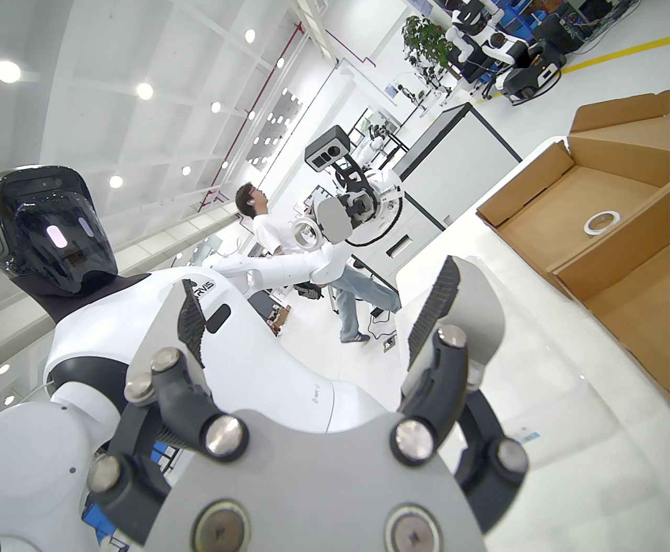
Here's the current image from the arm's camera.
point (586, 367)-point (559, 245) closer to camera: point (586, 367)
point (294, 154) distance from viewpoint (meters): 5.70
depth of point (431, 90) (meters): 4.36
